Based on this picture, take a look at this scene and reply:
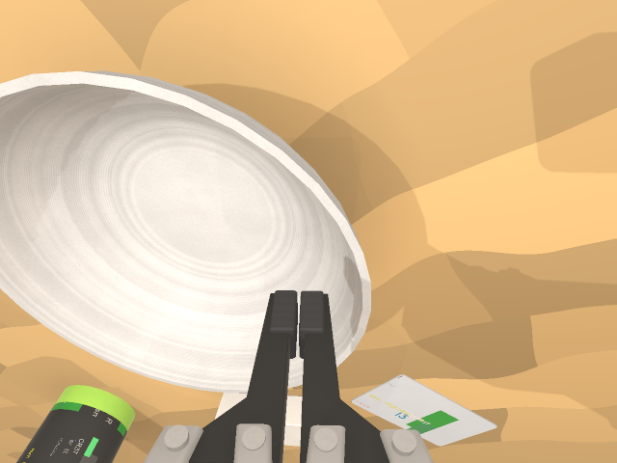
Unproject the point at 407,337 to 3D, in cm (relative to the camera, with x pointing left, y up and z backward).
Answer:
(-5.6, -5.9, -22.4)

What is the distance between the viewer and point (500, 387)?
0.241m

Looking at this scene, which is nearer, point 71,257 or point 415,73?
point 415,73

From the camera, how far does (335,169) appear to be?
16.1 centimetres

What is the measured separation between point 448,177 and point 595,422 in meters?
0.210

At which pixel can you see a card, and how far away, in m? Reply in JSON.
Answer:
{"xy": [422, 411], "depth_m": 0.273}

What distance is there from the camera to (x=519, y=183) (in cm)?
15.2

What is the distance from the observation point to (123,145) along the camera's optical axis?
0.535ft

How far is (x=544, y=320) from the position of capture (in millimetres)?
198

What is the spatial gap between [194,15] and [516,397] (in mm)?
266

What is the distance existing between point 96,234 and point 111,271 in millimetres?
21

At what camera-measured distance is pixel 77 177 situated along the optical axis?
169 millimetres

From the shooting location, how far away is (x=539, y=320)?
0.650 feet

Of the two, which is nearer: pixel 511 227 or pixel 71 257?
pixel 511 227

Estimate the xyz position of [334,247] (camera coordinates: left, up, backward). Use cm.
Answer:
(-1.0, -0.6, -15.7)

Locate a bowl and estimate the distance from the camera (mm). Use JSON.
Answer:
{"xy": [165, 227], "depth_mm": 193}

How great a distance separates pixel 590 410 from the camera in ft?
0.791

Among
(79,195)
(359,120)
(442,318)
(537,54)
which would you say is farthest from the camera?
(442,318)

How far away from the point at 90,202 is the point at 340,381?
187 millimetres
